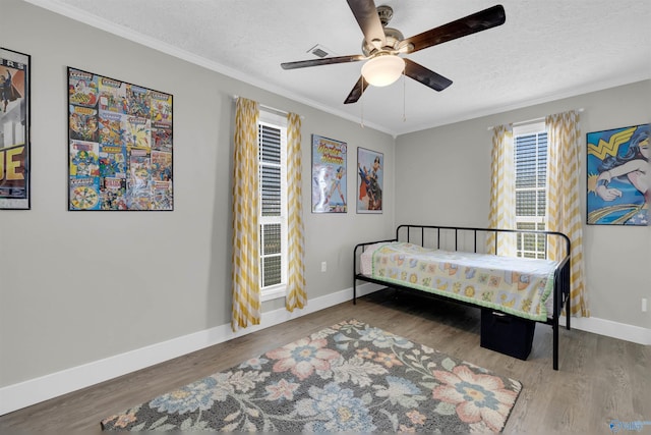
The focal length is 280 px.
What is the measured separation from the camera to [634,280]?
2.62m

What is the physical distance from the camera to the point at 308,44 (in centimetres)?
216

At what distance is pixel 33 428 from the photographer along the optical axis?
1.54 meters

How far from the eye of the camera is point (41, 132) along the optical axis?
1.75m

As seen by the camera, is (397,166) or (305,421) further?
(397,166)

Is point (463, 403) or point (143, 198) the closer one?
point (463, 403)

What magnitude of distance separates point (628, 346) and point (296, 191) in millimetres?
3383

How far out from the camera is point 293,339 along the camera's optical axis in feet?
8.59

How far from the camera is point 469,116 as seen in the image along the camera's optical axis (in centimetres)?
368

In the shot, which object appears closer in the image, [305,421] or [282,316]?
[305,421]

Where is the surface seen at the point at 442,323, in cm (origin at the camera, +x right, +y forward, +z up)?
(127, 302, -115)

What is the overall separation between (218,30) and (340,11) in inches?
35.5

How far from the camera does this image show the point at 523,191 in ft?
10.9

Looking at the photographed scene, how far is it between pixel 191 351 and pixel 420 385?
1.85 meters

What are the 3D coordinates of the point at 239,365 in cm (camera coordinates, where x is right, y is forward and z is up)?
(-67, 216, -114)

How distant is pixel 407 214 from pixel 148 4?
3810mm

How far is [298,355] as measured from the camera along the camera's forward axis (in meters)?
2.31

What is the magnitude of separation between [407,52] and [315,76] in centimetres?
127

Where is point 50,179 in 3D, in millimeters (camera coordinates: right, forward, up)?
(-1760, 1784, 241)

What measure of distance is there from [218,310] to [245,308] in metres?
0.25

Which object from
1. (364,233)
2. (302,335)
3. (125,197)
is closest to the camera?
(125,197)

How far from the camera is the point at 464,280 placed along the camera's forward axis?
272cm

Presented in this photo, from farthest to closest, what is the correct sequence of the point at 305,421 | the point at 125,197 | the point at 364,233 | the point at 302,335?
the point at 364,233
the point at 302,335
the point at 125,197
the point at 305,421
